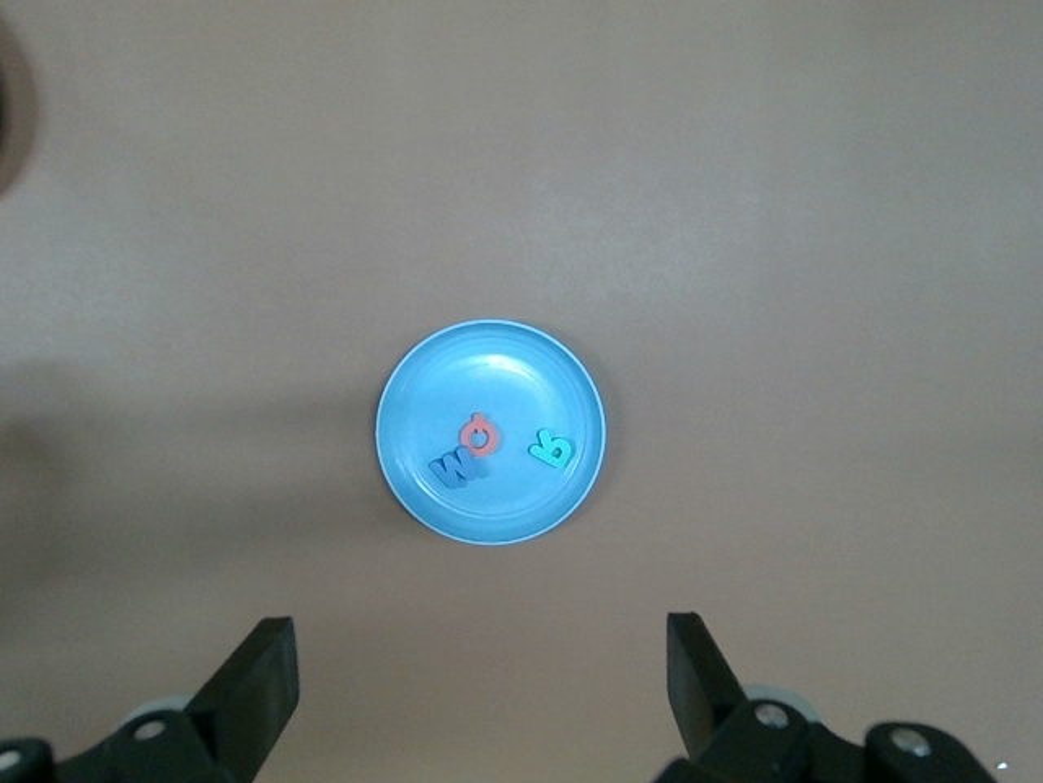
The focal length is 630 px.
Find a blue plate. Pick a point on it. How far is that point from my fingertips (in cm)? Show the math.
Where the fingertips would meet: pixel (483, 623), depth ≈ 16.4 cm
Blue plate: pixel (491, 415), depth ≈ 55.9 cm
Ahead = object depth − fingertip depth = 55.9 − 16.4 = 39.5 cm
Right of the fingertips ≈ -1.9 cm
Down from the fingertips ≈ -4.1 cm
Straight-line distance = √(ahead² + right² + down²) = √(39.5² + (-1.9)² + (-4.1)²) = 39.8 cm
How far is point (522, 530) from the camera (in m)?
0.56
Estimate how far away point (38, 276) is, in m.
0.54
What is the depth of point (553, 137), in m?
0.54
